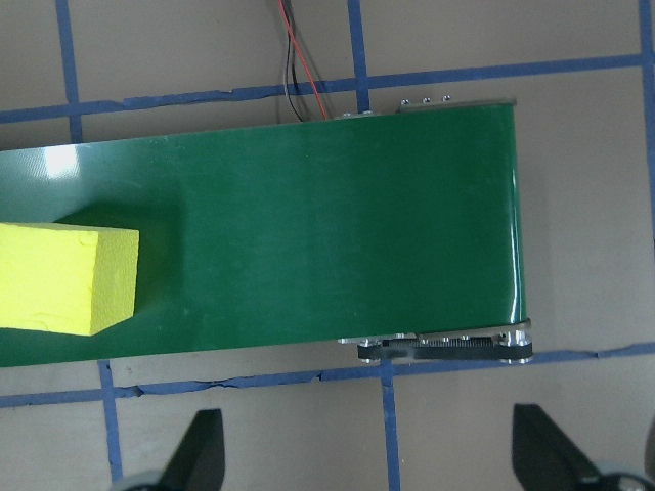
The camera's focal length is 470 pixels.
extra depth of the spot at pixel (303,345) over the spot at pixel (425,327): 8.7 centimeters
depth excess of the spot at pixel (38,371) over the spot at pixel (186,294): 9.0 centimeters
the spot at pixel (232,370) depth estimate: 41.0 centimeters
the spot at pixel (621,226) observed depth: 40.2 centimeters
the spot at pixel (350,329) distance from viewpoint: 32.2 centimeters
